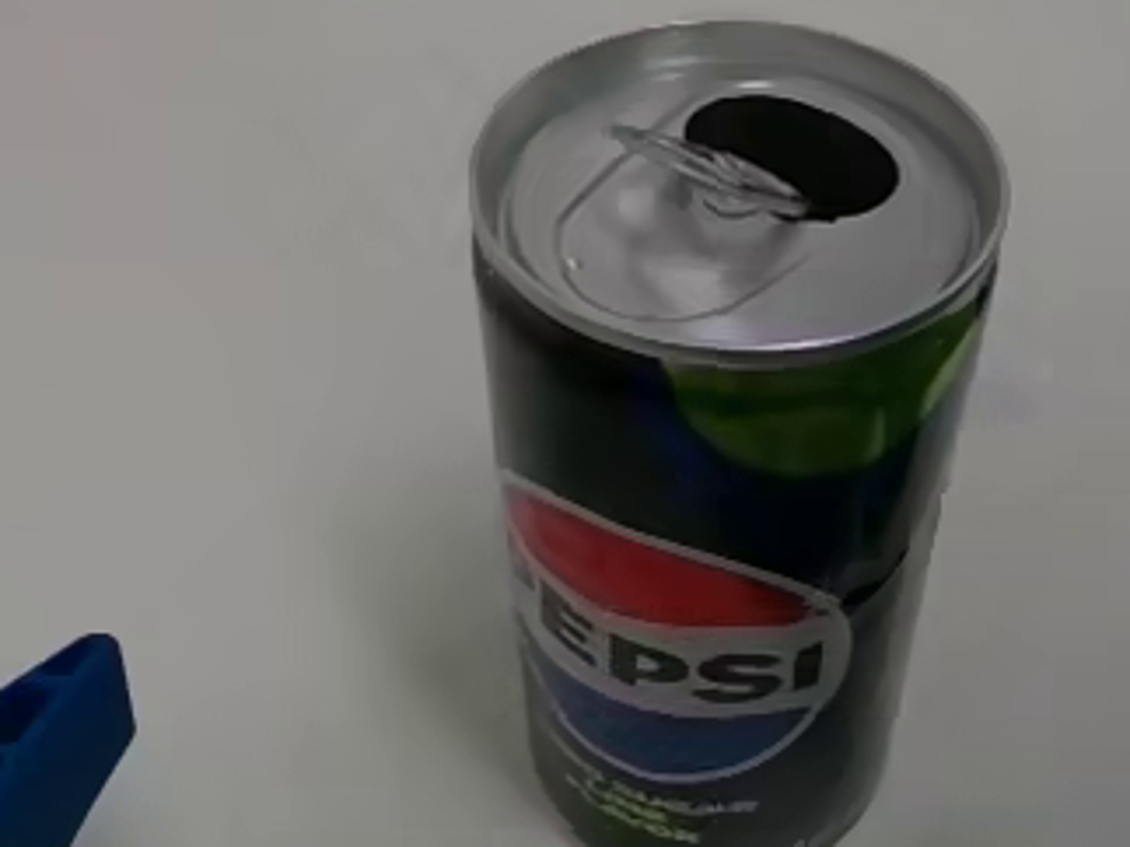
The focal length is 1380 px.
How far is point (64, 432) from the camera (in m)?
0.244
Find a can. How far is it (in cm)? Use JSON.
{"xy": [739, 449], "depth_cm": 12.3}
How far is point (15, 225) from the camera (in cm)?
28.8
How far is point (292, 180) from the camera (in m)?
0.299
